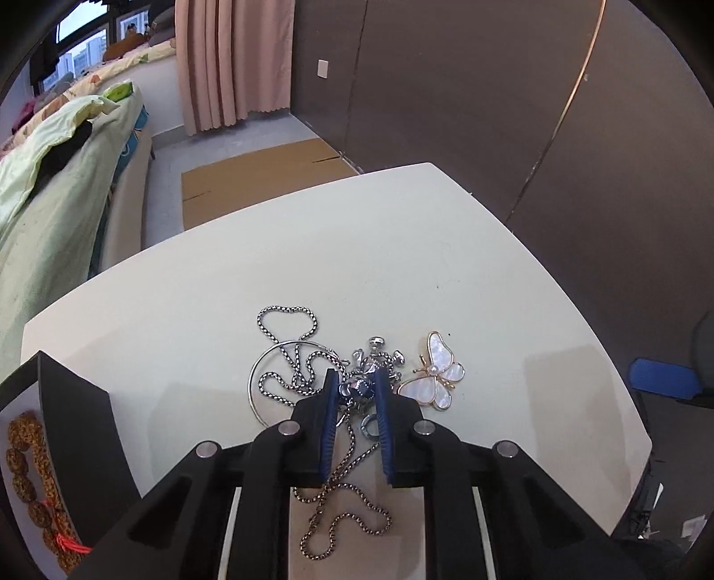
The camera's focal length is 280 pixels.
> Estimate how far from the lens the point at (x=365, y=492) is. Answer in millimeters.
107 millimeters
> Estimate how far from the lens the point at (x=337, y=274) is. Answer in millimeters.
169 millimeters
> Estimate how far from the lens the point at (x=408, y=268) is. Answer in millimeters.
178 millimeters
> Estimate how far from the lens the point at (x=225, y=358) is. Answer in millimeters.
132 millimeters
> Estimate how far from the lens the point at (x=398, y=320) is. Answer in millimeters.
157 millimeters
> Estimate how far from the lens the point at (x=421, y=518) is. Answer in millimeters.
101 millimeters
